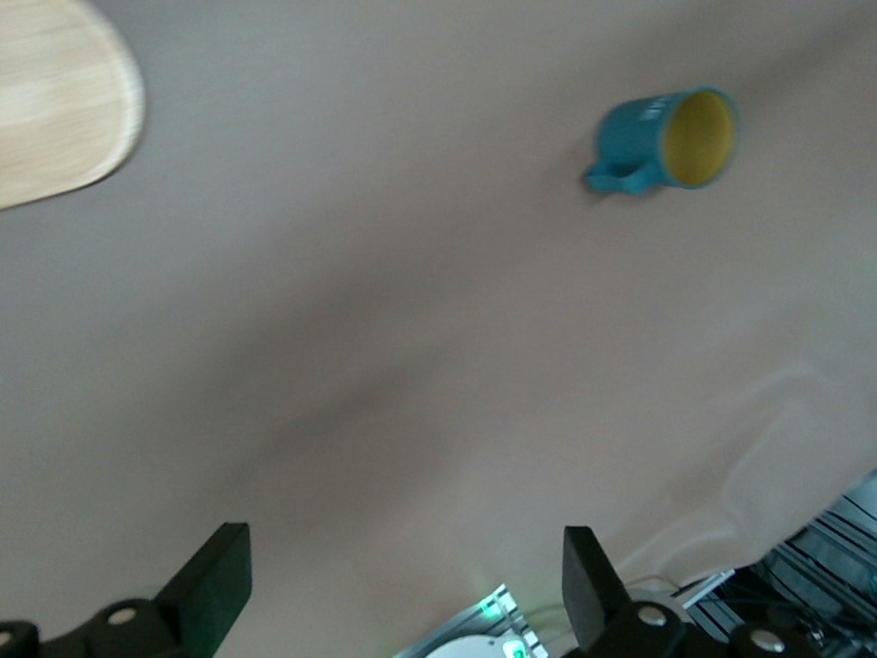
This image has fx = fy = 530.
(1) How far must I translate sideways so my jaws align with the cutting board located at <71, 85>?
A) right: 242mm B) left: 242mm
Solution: B) left: 242mm
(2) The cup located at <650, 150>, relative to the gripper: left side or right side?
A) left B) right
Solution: B) right
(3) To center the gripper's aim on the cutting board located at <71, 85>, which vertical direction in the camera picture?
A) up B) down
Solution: A) up
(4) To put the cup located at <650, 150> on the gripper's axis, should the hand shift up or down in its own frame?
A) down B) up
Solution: B) up
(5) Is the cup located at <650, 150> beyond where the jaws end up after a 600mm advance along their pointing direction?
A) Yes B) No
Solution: B) No
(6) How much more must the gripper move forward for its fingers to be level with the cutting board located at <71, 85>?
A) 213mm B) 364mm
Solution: A) 213mm
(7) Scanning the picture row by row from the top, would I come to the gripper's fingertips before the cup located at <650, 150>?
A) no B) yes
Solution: A) no
